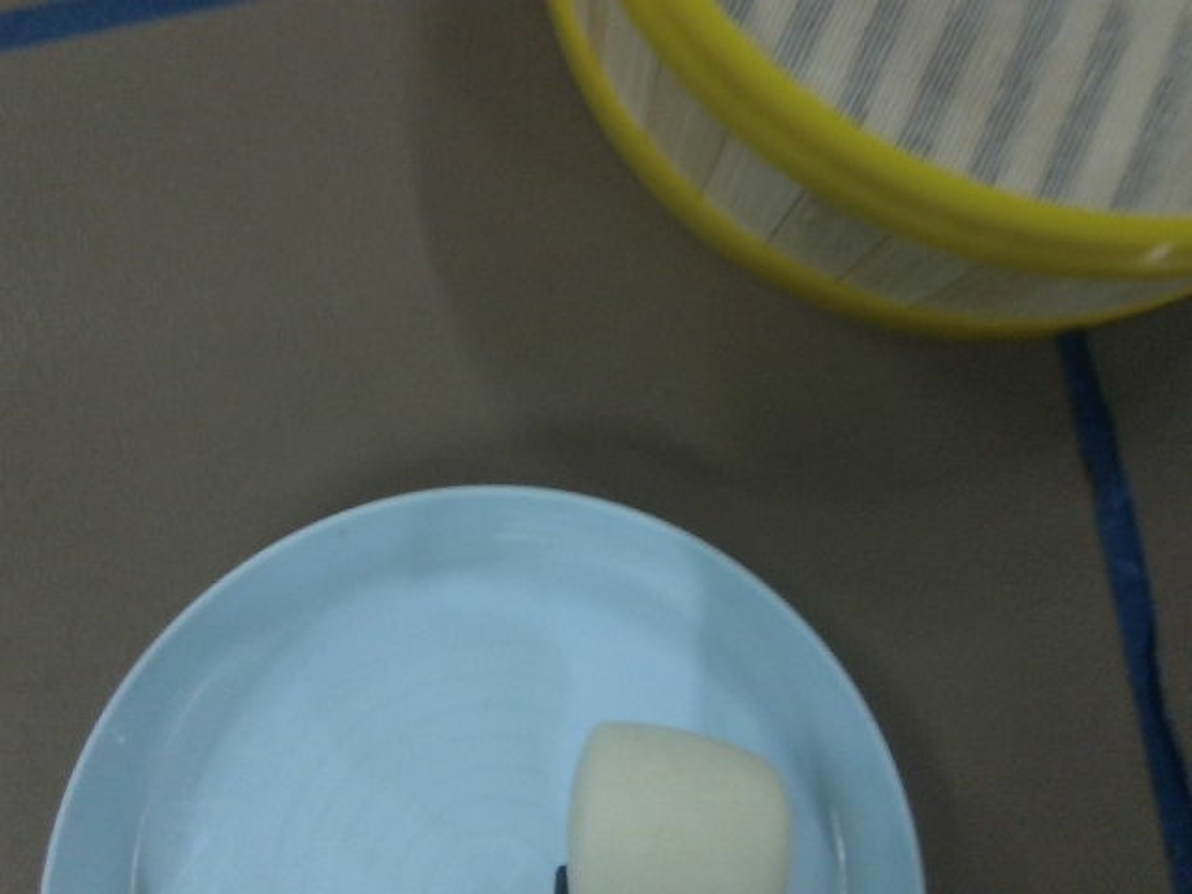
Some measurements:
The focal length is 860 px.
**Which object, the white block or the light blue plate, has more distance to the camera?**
light blue plate

